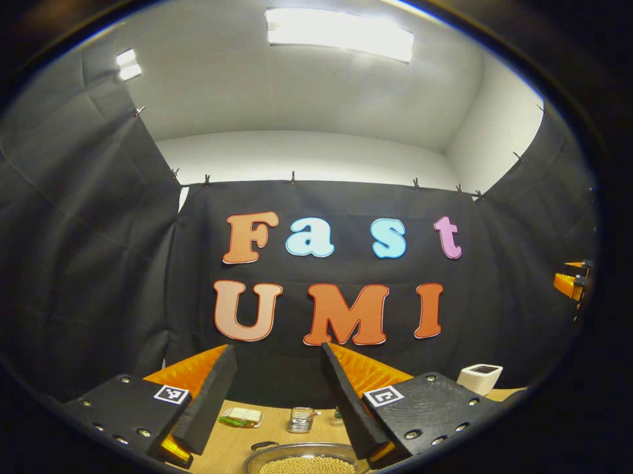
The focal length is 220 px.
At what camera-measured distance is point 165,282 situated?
0.712 m

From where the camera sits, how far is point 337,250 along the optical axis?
92.4cm

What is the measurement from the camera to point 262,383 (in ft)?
2.038

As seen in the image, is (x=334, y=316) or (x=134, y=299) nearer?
(x=134, y=299)

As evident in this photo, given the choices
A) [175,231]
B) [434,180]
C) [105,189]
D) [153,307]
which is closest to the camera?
[105,189]

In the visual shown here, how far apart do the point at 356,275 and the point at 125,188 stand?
3.331 ft

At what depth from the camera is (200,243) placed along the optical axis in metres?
0.900

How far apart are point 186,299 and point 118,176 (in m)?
0.651

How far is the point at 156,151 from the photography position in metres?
0.701

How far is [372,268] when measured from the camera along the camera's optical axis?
2.919 feet

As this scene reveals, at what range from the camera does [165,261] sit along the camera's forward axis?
0.735 metres

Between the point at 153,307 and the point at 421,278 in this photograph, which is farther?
the point at 421,278

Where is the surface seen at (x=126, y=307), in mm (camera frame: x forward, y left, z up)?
(454, 635, -283)

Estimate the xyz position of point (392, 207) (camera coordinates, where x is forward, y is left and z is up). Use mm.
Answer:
(1060, -413, 175)

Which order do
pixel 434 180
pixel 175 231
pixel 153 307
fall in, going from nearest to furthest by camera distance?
pixel 153 307 < pixel 175 231 < pixel 434 180

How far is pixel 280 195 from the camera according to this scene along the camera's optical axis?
3.495 ft

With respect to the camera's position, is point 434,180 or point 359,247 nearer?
point 359,247

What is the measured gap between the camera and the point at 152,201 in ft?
2.350

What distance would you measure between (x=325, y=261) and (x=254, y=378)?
64.4 cm

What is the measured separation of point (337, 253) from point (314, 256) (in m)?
0.107

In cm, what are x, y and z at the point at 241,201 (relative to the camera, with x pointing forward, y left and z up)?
(103.1, 38.9, 21.4)

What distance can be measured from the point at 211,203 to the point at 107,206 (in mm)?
620

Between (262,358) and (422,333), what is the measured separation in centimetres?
69.1
